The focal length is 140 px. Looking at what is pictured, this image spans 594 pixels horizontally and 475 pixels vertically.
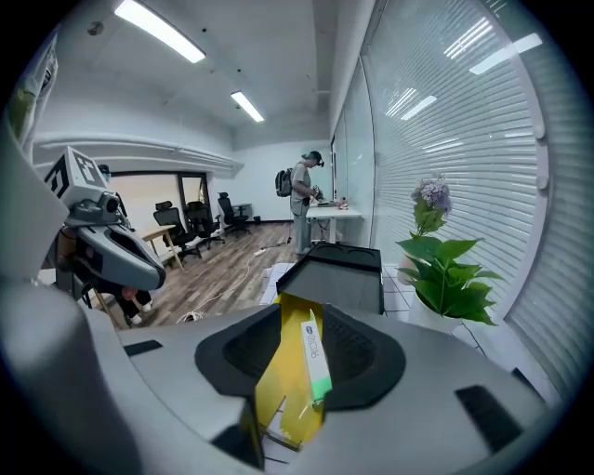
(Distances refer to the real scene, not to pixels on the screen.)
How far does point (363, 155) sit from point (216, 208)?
153.16 inches

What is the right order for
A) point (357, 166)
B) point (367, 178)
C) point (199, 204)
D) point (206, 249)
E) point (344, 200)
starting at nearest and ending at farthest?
point (367, 178) → point (357, 166) → point (344, 200) → point (199, 204) → point (206, 249)

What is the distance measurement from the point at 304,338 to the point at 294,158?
433.4 centimetres

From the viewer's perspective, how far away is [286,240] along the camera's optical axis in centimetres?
299.5

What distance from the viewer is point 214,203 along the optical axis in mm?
3655

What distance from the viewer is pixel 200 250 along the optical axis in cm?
269.3

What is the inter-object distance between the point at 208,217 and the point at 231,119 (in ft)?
9.718

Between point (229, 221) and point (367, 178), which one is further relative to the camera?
point (229, 221)

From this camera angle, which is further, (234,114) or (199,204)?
(234,114)

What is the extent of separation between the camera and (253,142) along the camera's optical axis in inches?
147.77

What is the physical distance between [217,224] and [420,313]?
3363 millimetres

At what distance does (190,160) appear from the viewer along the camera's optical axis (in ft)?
7.958

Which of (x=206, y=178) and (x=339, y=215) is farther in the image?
(x=206, y=178)

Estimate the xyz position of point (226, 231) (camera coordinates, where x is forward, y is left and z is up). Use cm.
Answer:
(395.3, 210.6, 16.4)

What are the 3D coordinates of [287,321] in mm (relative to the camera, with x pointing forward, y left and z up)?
(264, 19, -171)

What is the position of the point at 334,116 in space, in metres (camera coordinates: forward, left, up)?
(2.393, -0.781, 2.574)

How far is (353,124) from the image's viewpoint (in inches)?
54.01

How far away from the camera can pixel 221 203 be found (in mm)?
3313

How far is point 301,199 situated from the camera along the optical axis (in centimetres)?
186.0

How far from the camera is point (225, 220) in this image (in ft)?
11.487

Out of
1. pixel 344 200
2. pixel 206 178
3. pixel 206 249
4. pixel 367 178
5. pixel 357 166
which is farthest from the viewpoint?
pixel 206 178

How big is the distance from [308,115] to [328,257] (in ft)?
15.267

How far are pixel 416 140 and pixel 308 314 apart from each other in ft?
2.804
